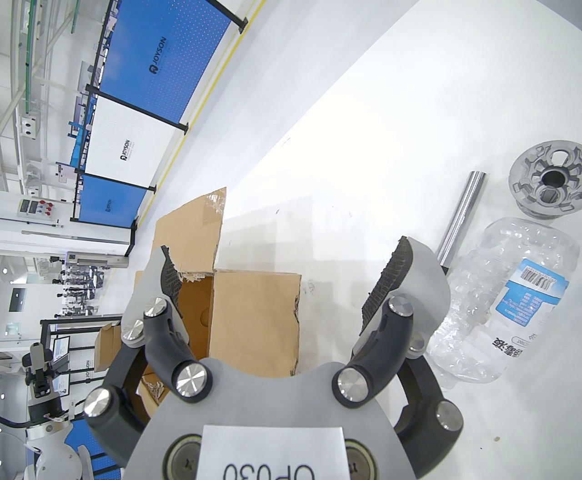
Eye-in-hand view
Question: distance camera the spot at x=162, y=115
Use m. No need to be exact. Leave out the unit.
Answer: 2.65

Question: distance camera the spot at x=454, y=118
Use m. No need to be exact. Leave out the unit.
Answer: 0.24

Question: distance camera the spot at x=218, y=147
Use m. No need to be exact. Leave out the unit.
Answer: 2.10

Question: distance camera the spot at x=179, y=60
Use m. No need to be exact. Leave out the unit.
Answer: 2.22

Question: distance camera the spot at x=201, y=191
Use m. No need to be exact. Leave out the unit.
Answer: 2.26

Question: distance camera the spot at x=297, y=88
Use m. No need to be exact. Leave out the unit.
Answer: 1.39

